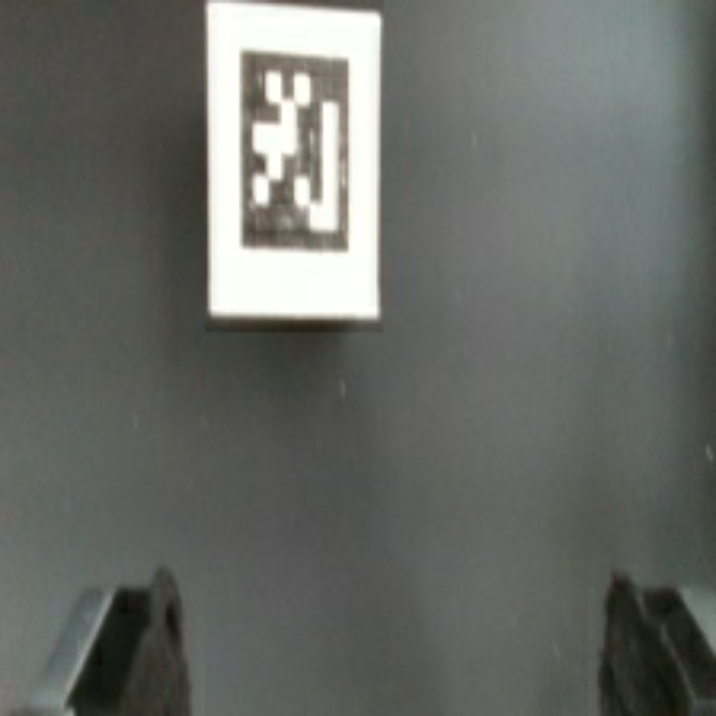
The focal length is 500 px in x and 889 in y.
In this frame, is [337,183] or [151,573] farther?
[151,573]

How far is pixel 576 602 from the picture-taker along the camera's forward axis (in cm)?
13.1

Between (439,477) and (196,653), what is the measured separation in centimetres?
6.4

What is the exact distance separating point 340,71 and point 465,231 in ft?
0.152

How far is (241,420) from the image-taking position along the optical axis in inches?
4.76

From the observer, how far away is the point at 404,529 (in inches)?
4.95

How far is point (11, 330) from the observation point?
0.115m

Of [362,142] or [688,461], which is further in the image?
[688,461]

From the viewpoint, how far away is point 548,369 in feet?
0.418

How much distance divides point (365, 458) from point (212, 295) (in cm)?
4.9

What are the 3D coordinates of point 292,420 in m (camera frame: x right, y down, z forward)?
(-0.017, 0.009, 0.122)

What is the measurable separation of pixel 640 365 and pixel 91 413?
0.135 metres

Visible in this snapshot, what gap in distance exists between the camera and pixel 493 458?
0.127 metres

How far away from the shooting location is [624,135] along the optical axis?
0.416ft

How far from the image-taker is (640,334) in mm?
129

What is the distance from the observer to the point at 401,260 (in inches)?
4.84

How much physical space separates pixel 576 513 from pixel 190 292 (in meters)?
0.101

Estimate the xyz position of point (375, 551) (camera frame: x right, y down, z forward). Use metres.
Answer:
(0.003, 0.028, 0.125)

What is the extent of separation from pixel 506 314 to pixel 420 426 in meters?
0.027

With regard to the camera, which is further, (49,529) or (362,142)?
(49,529)

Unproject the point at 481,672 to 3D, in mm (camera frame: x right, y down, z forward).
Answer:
(30, 46, 129)
